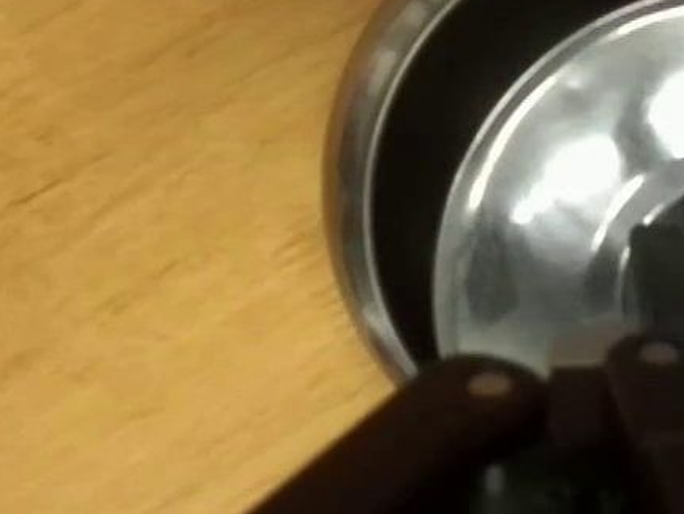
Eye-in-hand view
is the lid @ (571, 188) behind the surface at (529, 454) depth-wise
yes
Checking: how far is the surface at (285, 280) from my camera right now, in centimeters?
around 26.8 cm
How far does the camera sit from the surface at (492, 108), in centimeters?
around 18.2 cm
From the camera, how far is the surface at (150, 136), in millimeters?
around 263 mm
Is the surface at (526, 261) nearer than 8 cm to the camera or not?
no
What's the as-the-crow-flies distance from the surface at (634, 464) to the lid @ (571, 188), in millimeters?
around 77 mm
